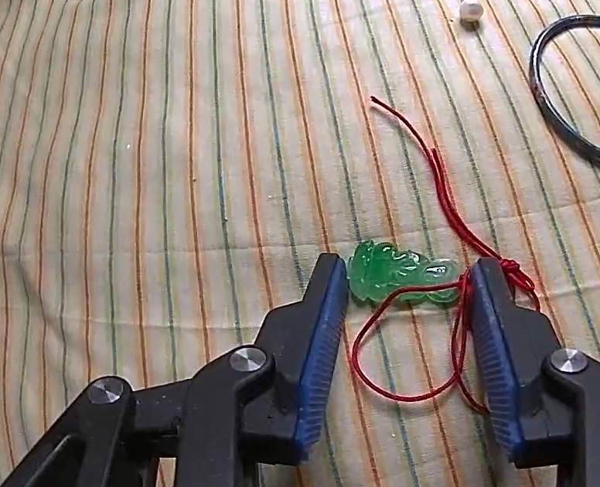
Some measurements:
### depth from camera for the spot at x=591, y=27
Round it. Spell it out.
fourteen centimetres

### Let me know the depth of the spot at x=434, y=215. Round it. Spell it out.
thirteen centimetres

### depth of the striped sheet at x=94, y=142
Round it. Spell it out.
fifteen centimetres

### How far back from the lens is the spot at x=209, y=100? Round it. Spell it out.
fifteen centimetres

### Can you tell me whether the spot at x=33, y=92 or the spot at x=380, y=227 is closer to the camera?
the spot at x=380, y=227

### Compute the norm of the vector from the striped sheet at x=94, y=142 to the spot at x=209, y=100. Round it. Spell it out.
four centimetres

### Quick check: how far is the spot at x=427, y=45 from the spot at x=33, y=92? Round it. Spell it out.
sixteen centimetres

